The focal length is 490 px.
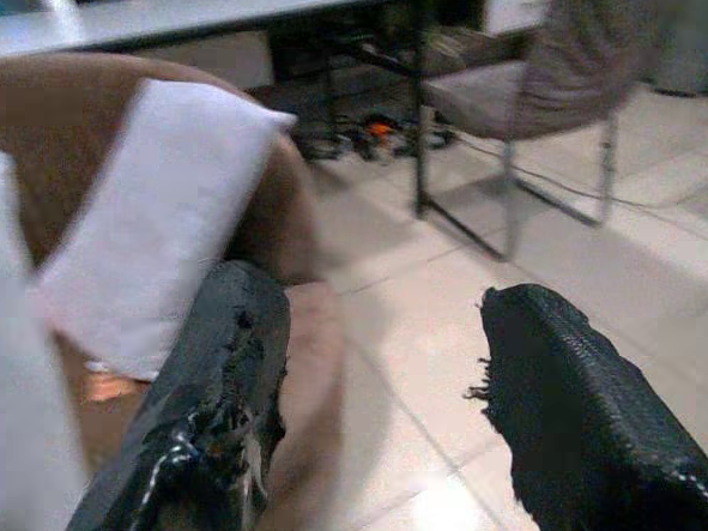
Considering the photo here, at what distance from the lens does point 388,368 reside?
3.667 ft

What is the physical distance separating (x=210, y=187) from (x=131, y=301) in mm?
174

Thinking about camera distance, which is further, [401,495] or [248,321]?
[401,495]

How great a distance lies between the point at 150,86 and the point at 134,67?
140 mm

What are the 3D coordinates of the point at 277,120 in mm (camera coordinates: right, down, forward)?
(-101, -191, 641)

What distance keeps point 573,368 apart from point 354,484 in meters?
0.919

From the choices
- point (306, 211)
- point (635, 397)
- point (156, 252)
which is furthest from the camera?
point (306, 211)

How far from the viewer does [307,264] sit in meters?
0.805

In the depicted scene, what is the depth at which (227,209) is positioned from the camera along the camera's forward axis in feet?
2.089

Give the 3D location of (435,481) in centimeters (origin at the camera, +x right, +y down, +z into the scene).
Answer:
(14.8, 39.2, 89.7)

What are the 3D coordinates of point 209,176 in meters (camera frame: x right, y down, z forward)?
(-0.186, -0.113, 0.622)

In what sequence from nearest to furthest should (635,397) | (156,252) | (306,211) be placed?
(635,397) < (156,252) < (306,211)

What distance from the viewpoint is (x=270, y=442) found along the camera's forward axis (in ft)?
0.246

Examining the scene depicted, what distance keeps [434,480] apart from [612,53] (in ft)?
3.153

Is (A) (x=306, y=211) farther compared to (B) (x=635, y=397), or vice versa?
(A) (x=306, y=211)

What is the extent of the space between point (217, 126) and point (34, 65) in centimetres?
44.3

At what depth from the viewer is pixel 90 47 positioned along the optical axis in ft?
3.010

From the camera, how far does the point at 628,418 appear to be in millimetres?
61

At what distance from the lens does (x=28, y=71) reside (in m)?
0.814

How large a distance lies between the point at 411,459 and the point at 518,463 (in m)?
0.918

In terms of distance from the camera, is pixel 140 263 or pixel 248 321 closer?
pixel 248 321

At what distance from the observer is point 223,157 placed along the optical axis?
2.045 ft

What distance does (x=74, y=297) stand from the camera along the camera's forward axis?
64.5 centimetres
